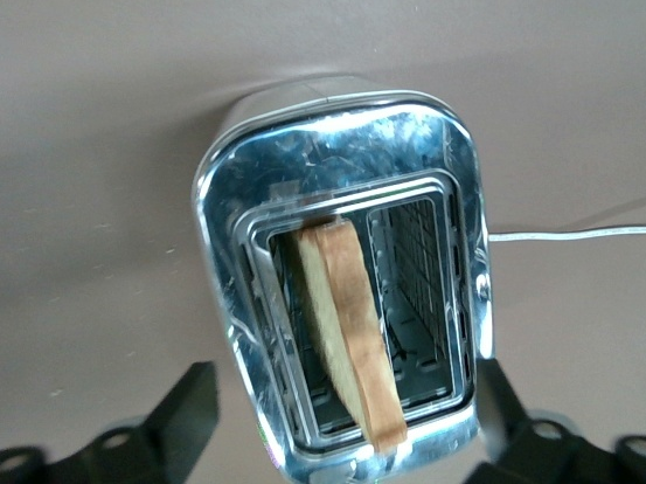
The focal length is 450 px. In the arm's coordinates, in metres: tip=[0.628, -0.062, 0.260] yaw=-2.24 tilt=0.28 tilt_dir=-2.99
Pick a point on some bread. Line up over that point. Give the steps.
Bread: pixel (341, 313)
Going straight down, the gripper lands at: (331, 308)
Error right in the picture ≈ 0.005 m
Error up in the picture ≈ -0.003 m
Picture right, in the arm's axes = (cos(yaw), sin(yaw)) = (cos(-2.24), sin(-2.24)) = (-0.620, -0.784)
Picture up, in the arm's axes = (-sin(yaw), cos(yaw)) = (0.784, -0.620)
Move = error right × picture right + error up × picture up = 0.005 × (-0.620, -0.784) + (-0.003) × (0.784, -0.620) = (-0.005, -0.002) m
Target = tip + move = (0.628, -0.062) + (-0.005, -0.002) = (0.623, -0.064) m
Distance to move = √((-0.005)² + (-0.002)²) = 0.005 m
Already lined up (within 0.02 m)? 0.005 < 0.02, so yes
